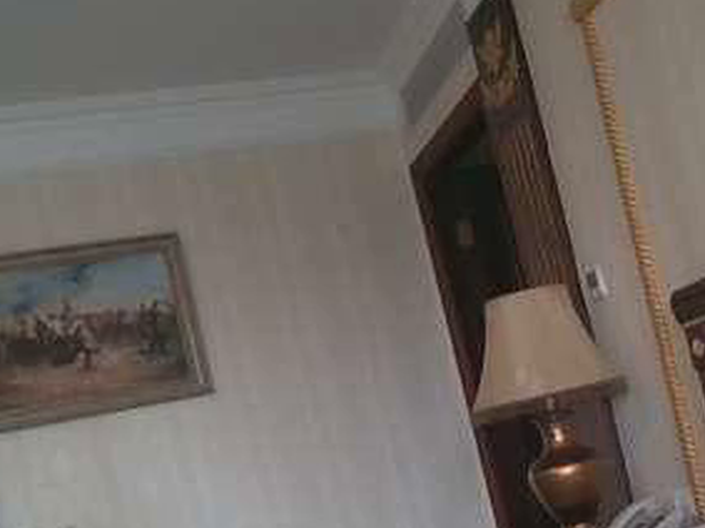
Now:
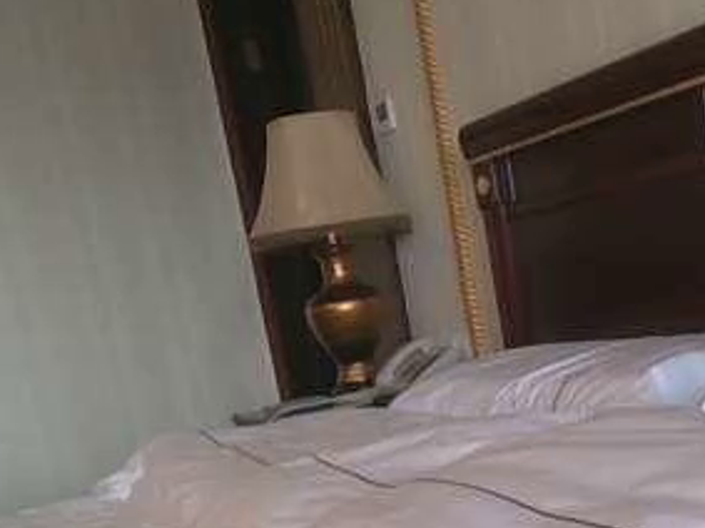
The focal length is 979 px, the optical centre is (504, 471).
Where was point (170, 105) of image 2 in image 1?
[394, 287]
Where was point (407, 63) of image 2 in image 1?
[614, 235]
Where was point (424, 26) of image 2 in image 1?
[630, 200]
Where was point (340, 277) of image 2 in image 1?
[559, 442]
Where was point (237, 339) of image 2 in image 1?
[461, 498]
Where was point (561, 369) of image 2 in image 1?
out of view
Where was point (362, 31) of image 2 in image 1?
[569, 208]
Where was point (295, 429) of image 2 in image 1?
out of view
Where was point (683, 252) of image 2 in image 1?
out of view
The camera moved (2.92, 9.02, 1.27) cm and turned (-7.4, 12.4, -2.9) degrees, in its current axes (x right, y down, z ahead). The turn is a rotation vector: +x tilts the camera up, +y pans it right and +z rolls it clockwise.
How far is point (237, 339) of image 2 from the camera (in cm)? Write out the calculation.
Same point in image 1: (461, 498)
Lens distortion: small
With the camera's turn undone = (461, 498) rotated by (7.4, -12.4, 2.9) degrees = (244, 362)
Shift in y = 362 − 339 = 23 px
Pixels from centre = 362 − 471 = -109 px
Depth = (focal length × move down − pixels from centre × move ahead) ÷ shift = (979 × 9.02 − (-109) × 1.27) ÷ 23 = (8830.58 − (-138.43)) ÷ 23 = 8969.01 ÷ 23 = 390.0 cm
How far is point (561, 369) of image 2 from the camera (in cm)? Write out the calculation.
Same point in image 1: out of view, so can't triangulate
Estimated depth ≈ 166.4 cm
